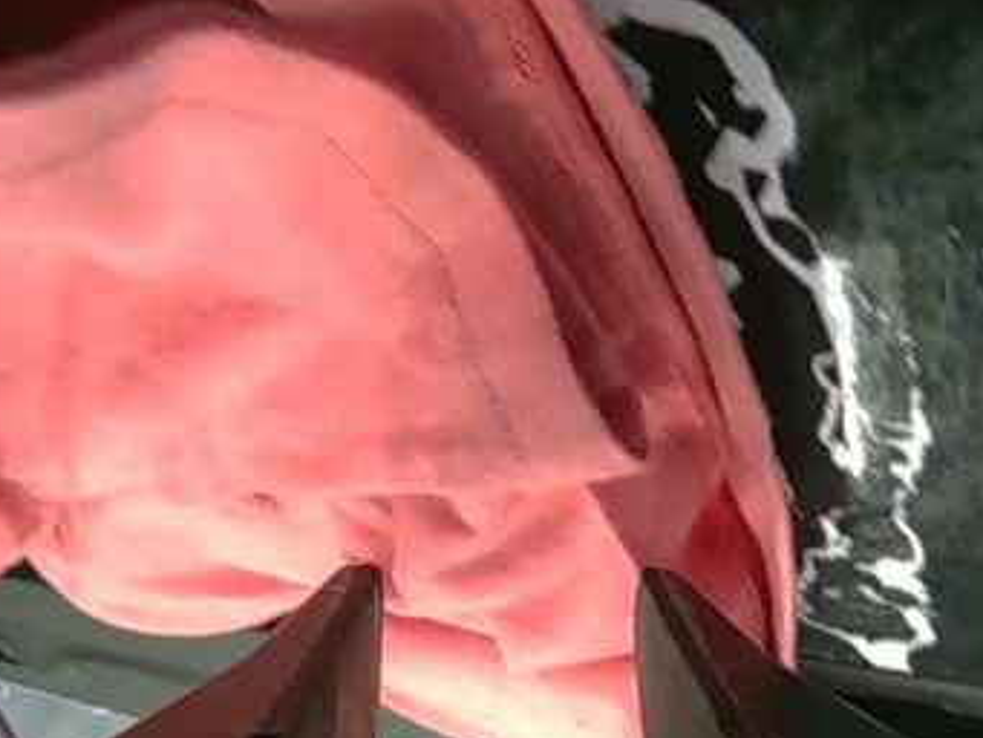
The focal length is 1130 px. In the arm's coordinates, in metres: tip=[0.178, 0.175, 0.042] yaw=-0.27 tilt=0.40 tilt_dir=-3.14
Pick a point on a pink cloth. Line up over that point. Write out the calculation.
Pink cloth: at (157, 203)
Spot straight below the gripper: (550, 493)
Error right in the image: about -0.048 m
Error up in the image: about 0.043 m
Image right, in the arm's axes = (cos(yaw), sin(yaw)) = (cos(-0.27), sin(-0.27)) = (0.964, -0.267)
Image up, in the arm's axes = (-sin(yaw), cos(yaw)) = (0.267, 0.964)
Move = error right * image right + error up * image up = -0.048 * (0.964, -0.267) + 0.043 * (0.267, 0.964) = (-0.035, 0.054) m
Target = tip + move = (0.178, 0.175) + (-0.035, 0.054) = (0.143, 0.229) m
Length of the move = sqrt((-0.035)^2 + 0.054^2) = 0.064 m
Lined up before the move (within 0.02 m)? 0.064 >= 0.02, so no
